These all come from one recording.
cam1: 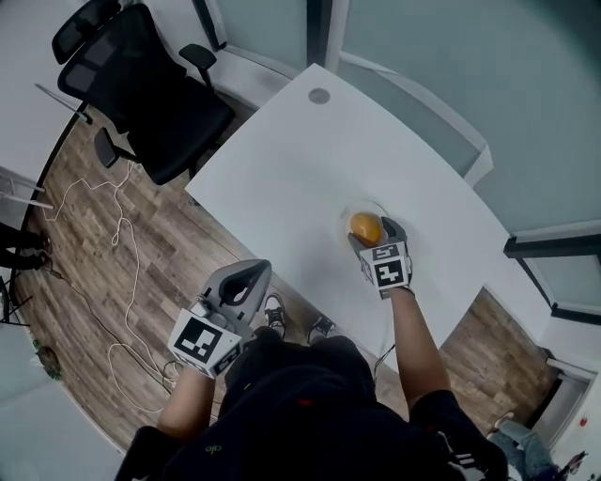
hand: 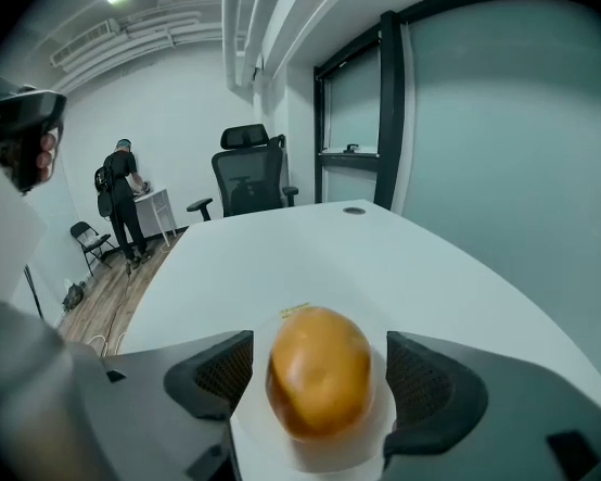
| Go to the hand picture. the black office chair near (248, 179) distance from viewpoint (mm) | 1182 |
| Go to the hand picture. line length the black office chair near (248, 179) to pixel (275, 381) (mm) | 1286 |
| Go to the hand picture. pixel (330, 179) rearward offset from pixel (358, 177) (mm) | 423 |
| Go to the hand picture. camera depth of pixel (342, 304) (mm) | 189 |
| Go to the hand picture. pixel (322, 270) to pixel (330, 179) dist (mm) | 1505 |
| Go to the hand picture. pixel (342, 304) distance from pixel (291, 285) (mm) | 75 |
